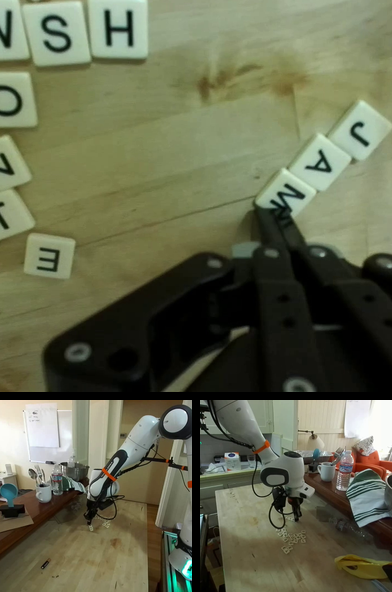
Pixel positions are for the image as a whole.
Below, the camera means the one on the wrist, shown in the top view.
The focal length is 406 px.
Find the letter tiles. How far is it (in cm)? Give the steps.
Position in the image: (4, 116)
Endpoints: (4, 72), (4, 127)
Size in the image = 127 - 72 = 55 px
Actual size ~ 1.9 cm
Depth = focal length * actual size / size in the image = 406 * 1.9 / 55 = 14.0 cm
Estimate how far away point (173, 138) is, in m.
0.155
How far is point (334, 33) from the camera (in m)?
0.144
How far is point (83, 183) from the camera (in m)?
0.158
